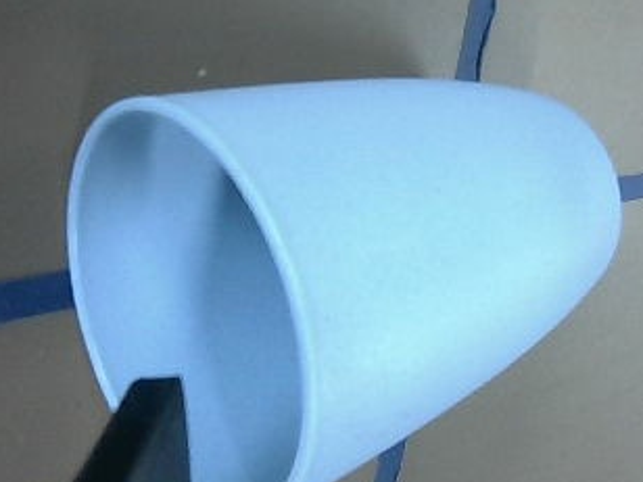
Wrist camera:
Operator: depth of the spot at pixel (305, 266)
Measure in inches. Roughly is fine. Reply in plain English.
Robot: The distance between the lens and the spot at pixel (305, 266) is 6 in.
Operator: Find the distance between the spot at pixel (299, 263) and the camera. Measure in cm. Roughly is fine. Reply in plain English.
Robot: From where the picture was taken, the spot at pixel (299, 263) is about 15 cm away.
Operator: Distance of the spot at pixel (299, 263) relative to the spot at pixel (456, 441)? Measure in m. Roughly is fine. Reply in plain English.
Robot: From the spot at pixel (456, 441) to the spot at pixel (299, 263) it is 0.16 m.
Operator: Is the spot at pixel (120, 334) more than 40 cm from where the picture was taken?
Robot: no
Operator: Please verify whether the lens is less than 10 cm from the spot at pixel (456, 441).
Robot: no
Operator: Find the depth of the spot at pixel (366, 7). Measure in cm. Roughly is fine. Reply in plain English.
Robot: The depth of the spot at pixel (366, 7) is 21 cm.
